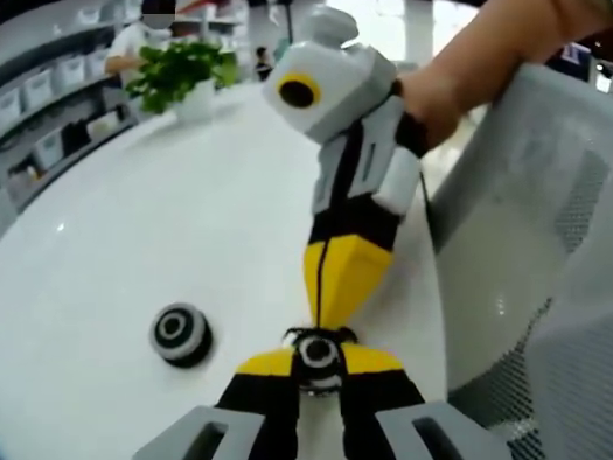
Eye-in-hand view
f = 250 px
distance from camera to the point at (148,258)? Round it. Roughly 21 cm from the viewpoint.
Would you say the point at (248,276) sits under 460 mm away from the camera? yes
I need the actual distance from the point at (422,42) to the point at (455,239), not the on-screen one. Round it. Roughly 523 cm in a straight line.
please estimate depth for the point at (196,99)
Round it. 63 cm.
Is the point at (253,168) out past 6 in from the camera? yes
